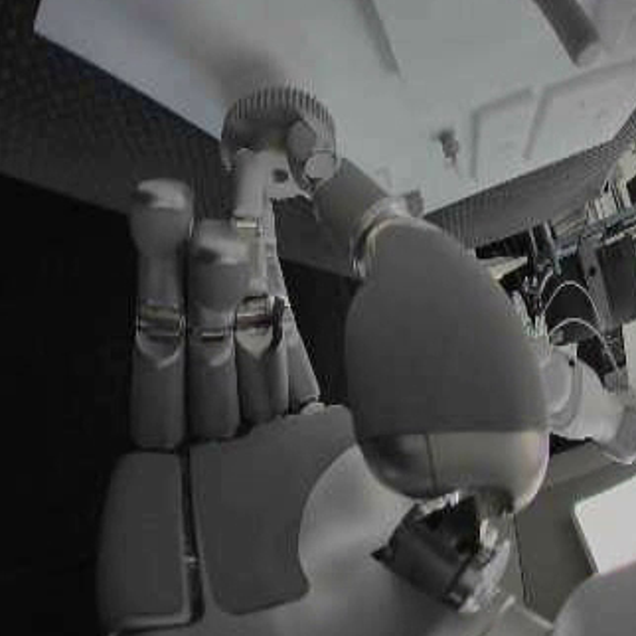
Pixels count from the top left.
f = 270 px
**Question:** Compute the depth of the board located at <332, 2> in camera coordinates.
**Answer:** 7.8 centimetres

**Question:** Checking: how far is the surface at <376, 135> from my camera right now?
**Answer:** 17.1 centimetres

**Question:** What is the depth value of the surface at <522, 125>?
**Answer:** 15.8 centimetres

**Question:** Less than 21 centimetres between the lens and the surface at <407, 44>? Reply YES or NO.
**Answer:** YES

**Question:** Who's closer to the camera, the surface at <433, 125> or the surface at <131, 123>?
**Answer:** the surface at <131, 123>

